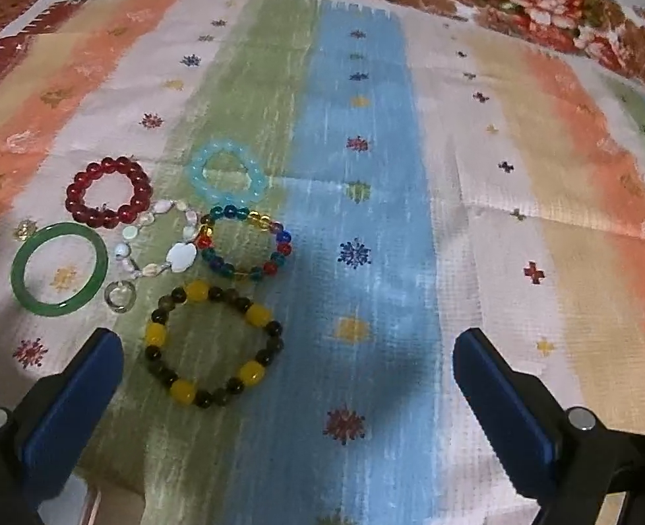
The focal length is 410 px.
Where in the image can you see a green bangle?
(59, 268)

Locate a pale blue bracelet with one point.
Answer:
(226, 172)

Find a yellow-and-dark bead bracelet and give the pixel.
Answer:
[214,344]

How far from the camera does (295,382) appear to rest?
0.222 meters

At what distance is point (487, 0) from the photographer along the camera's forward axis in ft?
2.101

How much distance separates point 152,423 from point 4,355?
10.9 cm

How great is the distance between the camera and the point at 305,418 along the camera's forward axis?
0.687ft

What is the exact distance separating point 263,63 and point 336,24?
154 mm

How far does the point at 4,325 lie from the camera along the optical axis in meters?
0.204

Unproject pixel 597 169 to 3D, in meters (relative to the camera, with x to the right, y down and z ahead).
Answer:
(0.317, -0.096, 0.377)

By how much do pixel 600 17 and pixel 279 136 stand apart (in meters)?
0.838

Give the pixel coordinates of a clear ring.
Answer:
[119, 296]

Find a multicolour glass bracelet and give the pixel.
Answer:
(249, 244)

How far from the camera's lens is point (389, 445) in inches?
8.06

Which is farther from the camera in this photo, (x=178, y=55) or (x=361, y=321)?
(x=178, y=55)

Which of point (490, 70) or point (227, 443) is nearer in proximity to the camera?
point (227, 443)

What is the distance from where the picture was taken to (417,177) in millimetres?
327

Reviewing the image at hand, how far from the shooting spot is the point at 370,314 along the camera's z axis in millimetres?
252

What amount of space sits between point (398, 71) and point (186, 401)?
0.405m

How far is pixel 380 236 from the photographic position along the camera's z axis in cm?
28.9

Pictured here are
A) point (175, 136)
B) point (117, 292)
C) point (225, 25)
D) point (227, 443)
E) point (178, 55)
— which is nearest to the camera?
point (227, 443)

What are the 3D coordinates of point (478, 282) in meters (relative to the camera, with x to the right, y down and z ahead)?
(0.111, 0.016, 0.274)

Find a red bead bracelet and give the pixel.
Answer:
[109, 192]
